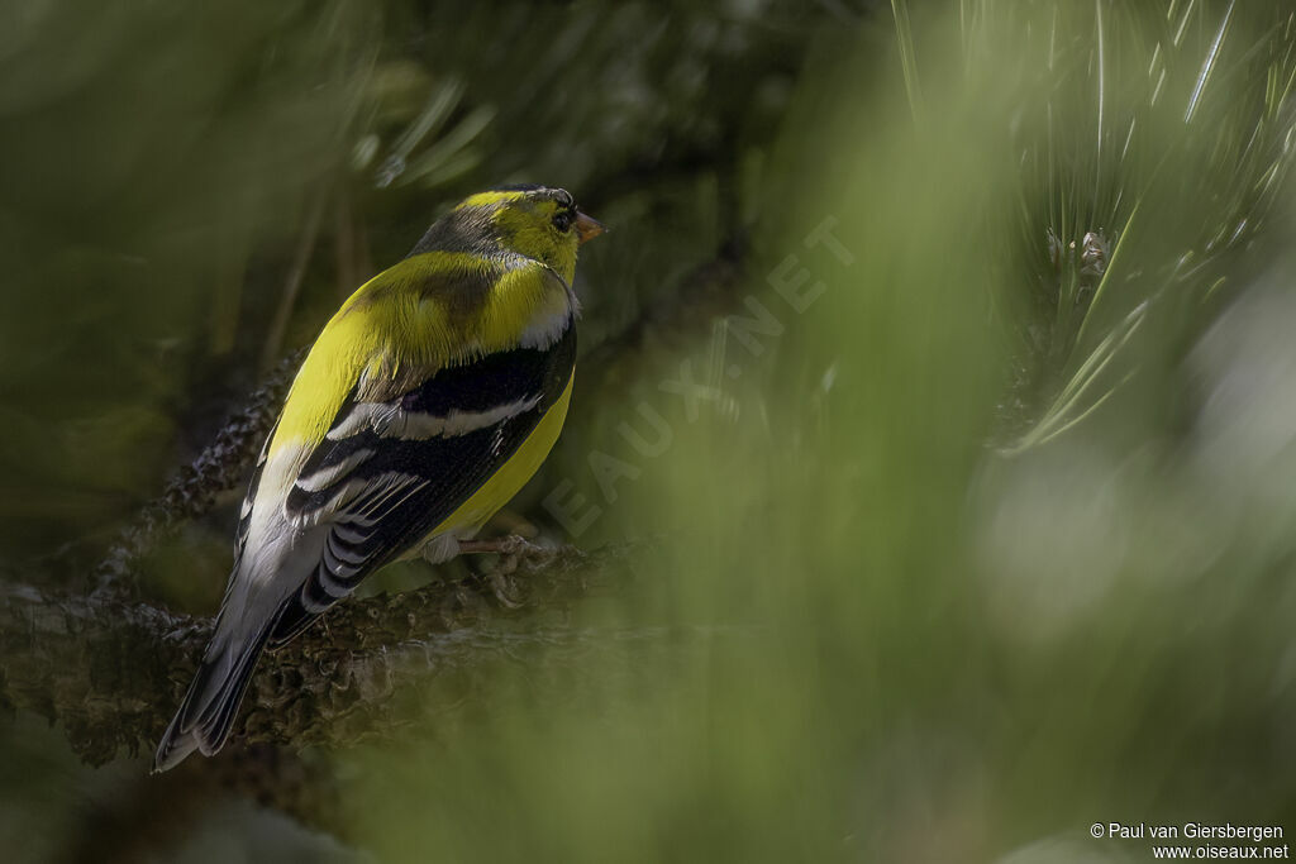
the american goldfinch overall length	11.8 cm
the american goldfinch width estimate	4.1 cm
